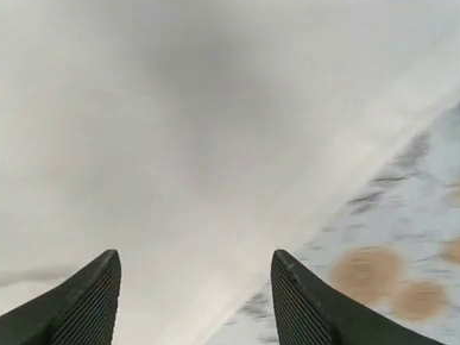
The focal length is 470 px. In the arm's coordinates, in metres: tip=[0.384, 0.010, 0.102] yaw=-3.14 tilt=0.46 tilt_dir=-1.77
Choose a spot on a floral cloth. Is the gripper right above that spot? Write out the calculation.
Floral cloth: at (440, 246)
Going straight down, the gripper lands at: (179, 164)
Gap right in the picture: about 0.149 m
Gap up in the picture: about -0.054 m
Picture right, in the arm's axes = (cos(yaw), sin(yaw)) = (cos(-3.14), sin(-3.14)) = (-1.000, -0.002)
Picture up, in the arm's axes = (-sin(yaw), cos(yaw)) = (0.002, -1.000)
Move = gap right * picture right + gap up * picture up = 0.149 * (-1.000, -0.002) + (-0.054) * (0.002, -1.000) = (-0.149, 0.054) m
Target = tip + move = (0.384, 0.010) + (-0.149, 0.054) = (0.235, 0.064) m
Distance to move = sqrt((-0.149)^2 + 0.054^2) = 0.158 m
Lined up (within 0.02 m)? 0.158 >= 0.02, so no
